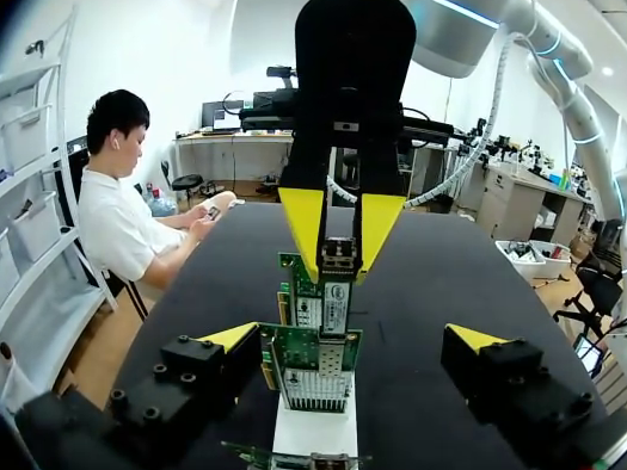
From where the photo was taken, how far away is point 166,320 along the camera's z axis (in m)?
0.312

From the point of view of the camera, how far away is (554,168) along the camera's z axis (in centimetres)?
184.5

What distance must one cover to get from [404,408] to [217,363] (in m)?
0.236

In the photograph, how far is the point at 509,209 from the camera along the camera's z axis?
1.472 meters

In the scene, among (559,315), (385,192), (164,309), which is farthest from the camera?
(559,315)

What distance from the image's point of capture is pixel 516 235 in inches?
61.56

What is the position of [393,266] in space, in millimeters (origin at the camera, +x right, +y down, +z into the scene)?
(146, 59, 442)

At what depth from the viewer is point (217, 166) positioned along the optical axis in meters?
3.097

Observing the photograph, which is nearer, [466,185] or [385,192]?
[385,192]

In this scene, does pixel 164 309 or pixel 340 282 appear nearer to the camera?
pixel 340 282

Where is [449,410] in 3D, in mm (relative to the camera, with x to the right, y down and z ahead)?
(141, 197, 196)

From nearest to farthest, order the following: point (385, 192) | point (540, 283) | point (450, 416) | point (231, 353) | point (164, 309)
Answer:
1. point (231, 353)
2. point (385, 192)
3. point (450, 416)
4. point (164, 309)
5. point (540, 283)

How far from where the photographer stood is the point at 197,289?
0.377m

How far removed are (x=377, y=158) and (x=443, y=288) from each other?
0.326 m

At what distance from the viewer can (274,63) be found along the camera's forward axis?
2.471 metres

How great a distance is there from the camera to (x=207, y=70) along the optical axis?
2541mm

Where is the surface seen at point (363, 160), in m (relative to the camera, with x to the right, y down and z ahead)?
(0.031, -0.048, 0.153)

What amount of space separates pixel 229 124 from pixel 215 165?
71.5 cm

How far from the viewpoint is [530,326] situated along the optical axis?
27.8 cm

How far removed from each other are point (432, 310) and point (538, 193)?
6.317 ft

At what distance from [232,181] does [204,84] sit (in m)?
1.411

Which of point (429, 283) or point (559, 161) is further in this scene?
point (559, 161)

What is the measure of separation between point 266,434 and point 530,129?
375.1 cm
